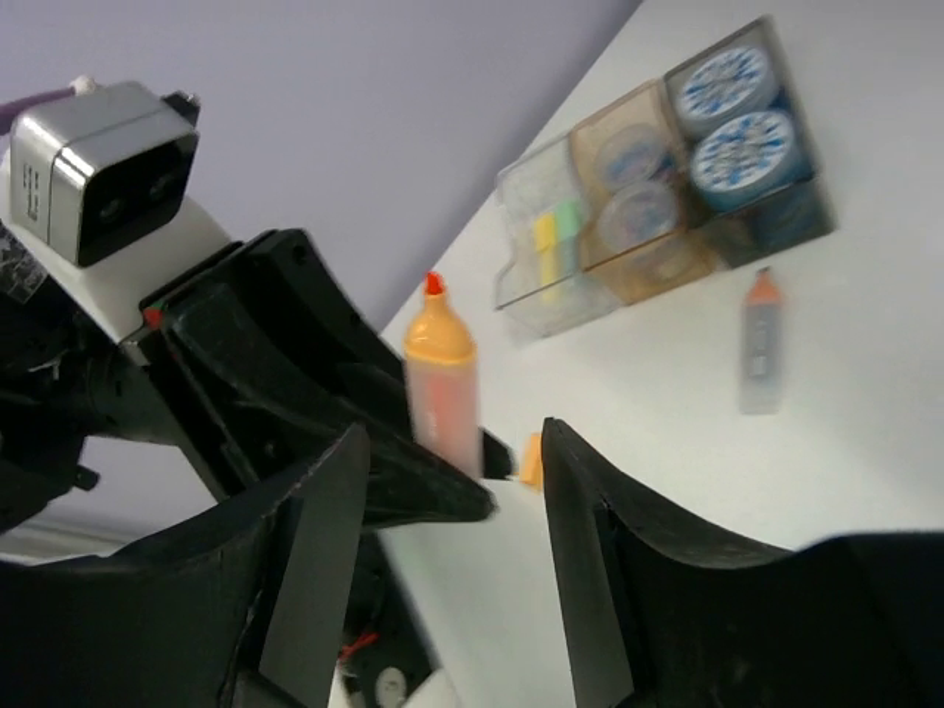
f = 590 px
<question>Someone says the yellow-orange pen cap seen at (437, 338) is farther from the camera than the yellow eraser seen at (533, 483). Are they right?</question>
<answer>no</answer>
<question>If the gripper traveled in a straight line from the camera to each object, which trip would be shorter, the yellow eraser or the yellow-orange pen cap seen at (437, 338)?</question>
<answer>the yellow-orange pen cap</answer>
